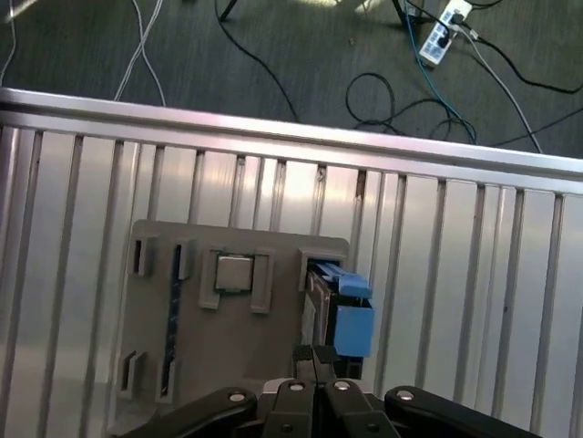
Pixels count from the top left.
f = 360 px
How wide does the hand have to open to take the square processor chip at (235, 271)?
3.2 centimeters
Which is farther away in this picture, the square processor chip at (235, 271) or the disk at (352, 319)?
The square processor chip
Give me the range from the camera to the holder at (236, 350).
34.0 centimeters
